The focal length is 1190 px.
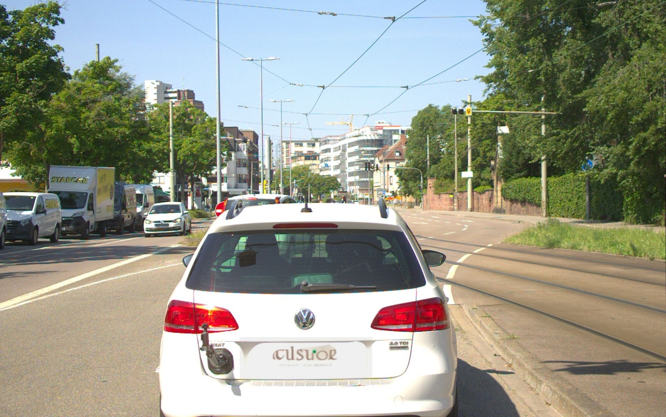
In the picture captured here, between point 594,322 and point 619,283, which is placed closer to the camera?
point 594,322

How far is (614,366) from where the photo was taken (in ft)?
32.6

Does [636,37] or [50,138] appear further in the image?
[50,138]

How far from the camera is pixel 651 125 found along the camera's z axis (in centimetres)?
4507

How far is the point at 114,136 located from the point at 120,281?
4482cm

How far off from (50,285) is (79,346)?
8721 millimetres

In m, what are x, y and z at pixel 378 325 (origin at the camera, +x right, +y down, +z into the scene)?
(0.24, 0.61, 6.01)

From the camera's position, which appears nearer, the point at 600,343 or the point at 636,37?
the point at 600,343

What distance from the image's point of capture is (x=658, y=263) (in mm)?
24785

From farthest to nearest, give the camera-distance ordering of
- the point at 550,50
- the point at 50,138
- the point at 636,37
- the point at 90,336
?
the point at 50,138, the point at 550,50, the point at 636,37, the point at 90,336

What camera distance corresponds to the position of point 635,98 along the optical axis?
146ft

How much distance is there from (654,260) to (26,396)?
18.7 m

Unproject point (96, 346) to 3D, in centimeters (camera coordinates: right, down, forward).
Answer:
(-242, 145, 1225)

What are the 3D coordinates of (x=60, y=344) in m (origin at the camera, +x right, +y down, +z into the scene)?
(-2.83, 1.46, 12.44)

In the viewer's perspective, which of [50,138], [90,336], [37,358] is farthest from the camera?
[50,138]

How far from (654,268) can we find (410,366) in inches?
744

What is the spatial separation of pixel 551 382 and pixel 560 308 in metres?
6.33

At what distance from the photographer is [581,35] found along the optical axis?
5180cm

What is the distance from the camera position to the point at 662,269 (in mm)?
23618

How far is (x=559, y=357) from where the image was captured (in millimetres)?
10503

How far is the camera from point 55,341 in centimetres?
1276

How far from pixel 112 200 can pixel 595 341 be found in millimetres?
43000

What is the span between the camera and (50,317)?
15346 millimetres
